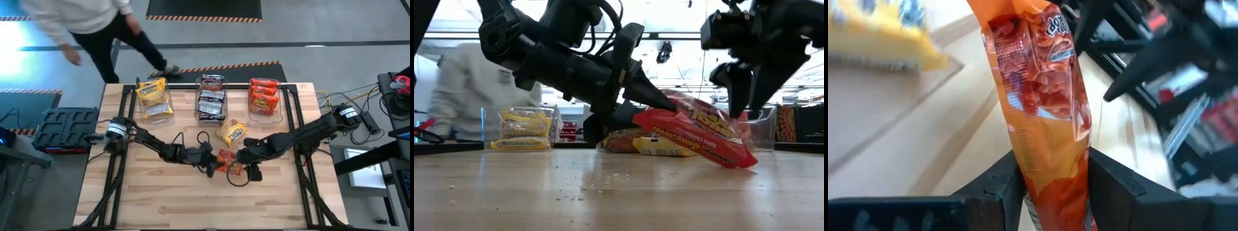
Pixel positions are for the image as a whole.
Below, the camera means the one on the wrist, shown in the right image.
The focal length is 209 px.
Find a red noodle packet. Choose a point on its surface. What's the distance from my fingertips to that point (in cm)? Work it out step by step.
Where the fingertips would meet: at (1054, 154), depth: about 11.0 cm
Red noodle packet: at (1043, 102), depth: about 7.0 cm
Forward = object depth - fingertip depth = 7.0 - 11.0 = -4.0 cm
Right of the fingertips: about -0.7 cm
Down from the fingertips: about -2.4 cm
Straight-line distance = sqrt(forward^2 + right^2 + down^2) = sqrt((-4.0)^2 + (-0.7)^2 + (-2.4)^2) = 4.7 cm
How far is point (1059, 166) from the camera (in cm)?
7.6
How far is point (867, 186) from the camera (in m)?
0.105
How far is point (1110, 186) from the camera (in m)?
0.072
